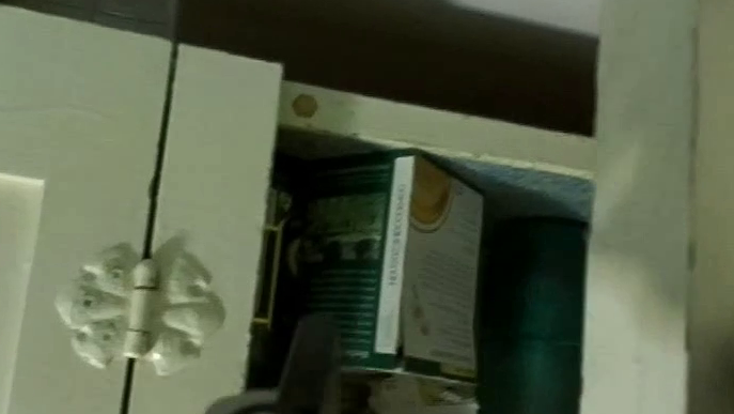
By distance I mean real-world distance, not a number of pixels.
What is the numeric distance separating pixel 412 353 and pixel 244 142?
0.12 m

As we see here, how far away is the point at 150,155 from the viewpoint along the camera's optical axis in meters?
0.34

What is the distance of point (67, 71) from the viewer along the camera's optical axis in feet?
1.10

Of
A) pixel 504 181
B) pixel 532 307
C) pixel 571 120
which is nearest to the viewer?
pixel 504 181

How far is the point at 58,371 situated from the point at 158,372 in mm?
38

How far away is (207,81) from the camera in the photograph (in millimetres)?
350

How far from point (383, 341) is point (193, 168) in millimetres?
116

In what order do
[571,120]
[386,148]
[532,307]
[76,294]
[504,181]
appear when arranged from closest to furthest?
[76,294] → [386,148] → [504,181] → [532,307] → [571,120]

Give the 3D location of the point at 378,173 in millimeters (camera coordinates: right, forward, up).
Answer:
(6, 392, 16)

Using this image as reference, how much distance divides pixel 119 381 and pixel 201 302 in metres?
0.04

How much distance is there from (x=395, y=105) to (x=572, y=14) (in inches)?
4.89

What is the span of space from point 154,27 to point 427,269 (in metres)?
0.40

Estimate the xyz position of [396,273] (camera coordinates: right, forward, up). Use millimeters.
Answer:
(14, 373, -32)

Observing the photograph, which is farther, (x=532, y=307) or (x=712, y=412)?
(x=532, y=307)

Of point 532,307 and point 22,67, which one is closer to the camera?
point 22,67

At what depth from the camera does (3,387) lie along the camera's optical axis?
30.9 cm

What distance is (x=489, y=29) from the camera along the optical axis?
0.46 meters

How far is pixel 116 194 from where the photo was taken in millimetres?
330

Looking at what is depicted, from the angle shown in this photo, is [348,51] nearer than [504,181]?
No

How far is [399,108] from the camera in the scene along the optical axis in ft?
1.28

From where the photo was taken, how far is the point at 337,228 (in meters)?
0.40

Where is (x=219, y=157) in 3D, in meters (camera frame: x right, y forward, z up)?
(-0.063, 0.343, 0.021)

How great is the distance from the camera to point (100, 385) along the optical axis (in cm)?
31.3
